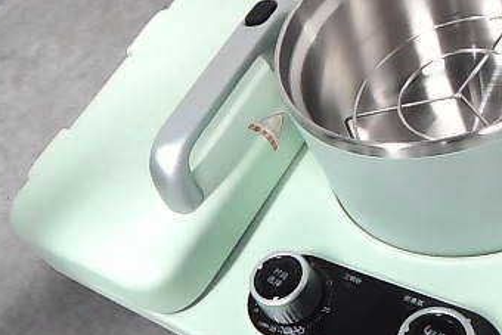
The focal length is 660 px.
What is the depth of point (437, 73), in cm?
34.6
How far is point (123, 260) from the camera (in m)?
0.38
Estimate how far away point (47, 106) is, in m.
0.68
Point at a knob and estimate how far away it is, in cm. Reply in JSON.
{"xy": [287, 282], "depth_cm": 33.4}
